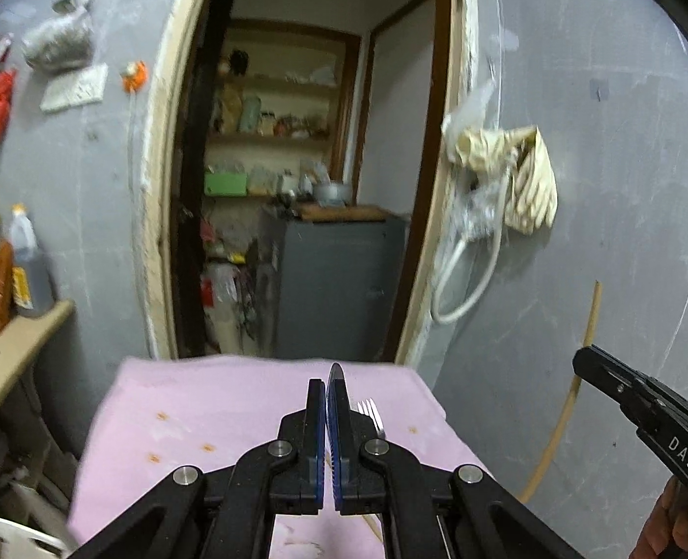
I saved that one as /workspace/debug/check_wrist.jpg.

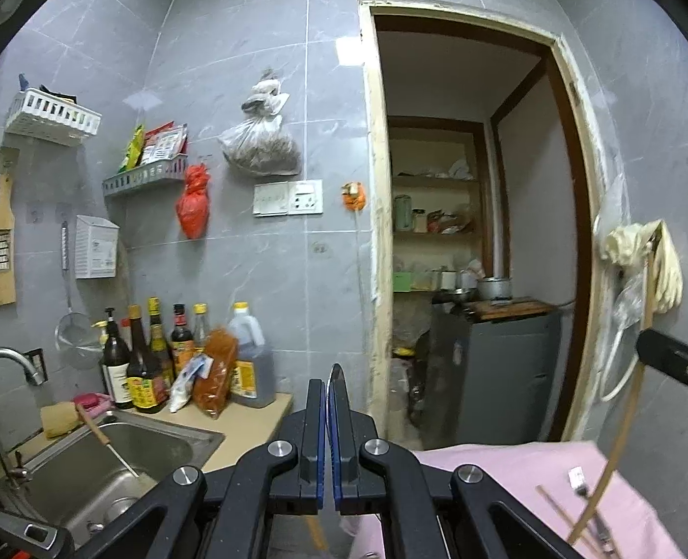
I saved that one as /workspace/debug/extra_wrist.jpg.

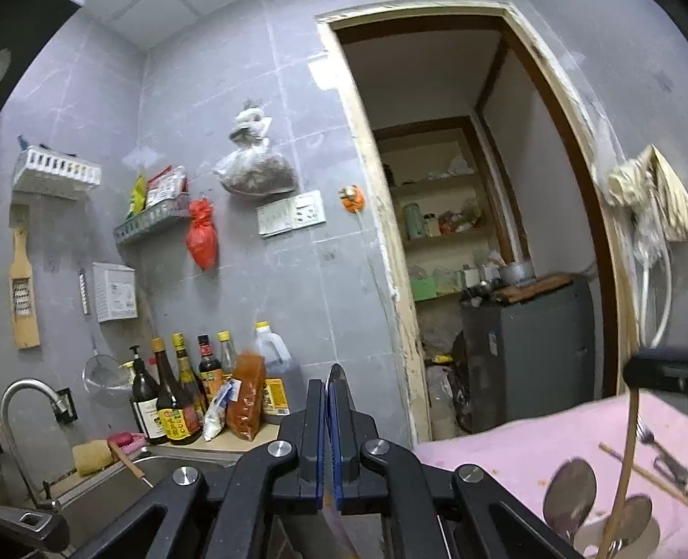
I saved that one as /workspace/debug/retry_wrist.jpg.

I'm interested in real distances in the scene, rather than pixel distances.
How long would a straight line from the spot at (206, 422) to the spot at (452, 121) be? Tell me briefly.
It's about 225.7 cm.
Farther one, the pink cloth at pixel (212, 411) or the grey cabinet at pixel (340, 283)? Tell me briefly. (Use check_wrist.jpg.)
The grey cabinet, it's more distant.
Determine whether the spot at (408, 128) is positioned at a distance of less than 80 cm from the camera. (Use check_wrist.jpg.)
no
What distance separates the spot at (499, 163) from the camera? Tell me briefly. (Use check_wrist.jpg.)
That's 59.3 cm.
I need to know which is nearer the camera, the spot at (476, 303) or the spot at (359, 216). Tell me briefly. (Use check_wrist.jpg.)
The spot at (476, 303) is nearer.
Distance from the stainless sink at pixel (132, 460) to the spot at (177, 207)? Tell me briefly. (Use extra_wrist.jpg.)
Somewhere around 63.7 cm.
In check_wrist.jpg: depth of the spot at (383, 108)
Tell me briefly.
The spot at (383, 108) sits about 142.2 cm away.
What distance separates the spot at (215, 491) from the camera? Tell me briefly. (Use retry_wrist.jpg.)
5.9 cm, roughly.
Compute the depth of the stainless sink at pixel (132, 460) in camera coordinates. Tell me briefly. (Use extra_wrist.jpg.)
Its depth is about 47.8 cm.
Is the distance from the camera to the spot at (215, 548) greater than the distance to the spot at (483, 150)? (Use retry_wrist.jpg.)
no
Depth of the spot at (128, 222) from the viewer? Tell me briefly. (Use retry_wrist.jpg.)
Roughly 71.8 cm.
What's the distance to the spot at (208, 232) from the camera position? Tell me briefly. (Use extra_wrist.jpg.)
Depth: 74.7 cm.
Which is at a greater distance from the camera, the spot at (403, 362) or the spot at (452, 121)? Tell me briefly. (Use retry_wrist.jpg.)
The spot at (452, 121), it's more distant.
